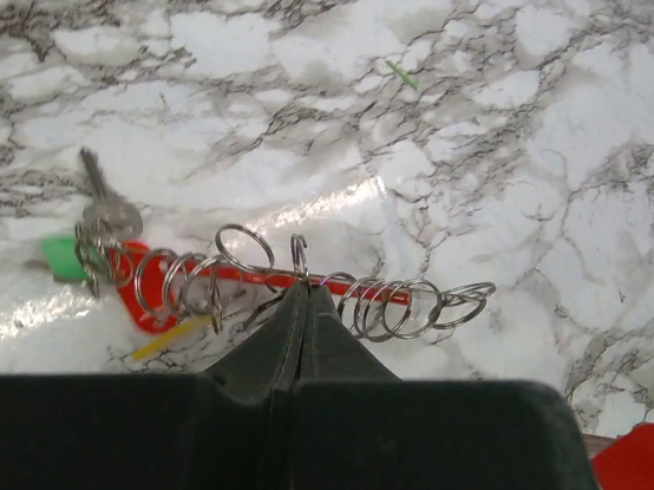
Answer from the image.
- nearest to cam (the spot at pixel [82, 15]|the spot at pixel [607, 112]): the spot at pixel [82, 15]
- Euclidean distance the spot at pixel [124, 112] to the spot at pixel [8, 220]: 3 in
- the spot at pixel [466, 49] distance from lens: 13 in
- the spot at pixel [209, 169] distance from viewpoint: 10 in
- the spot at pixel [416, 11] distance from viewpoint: 13 in
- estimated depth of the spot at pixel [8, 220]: 8 in
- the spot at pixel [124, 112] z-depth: 9 in
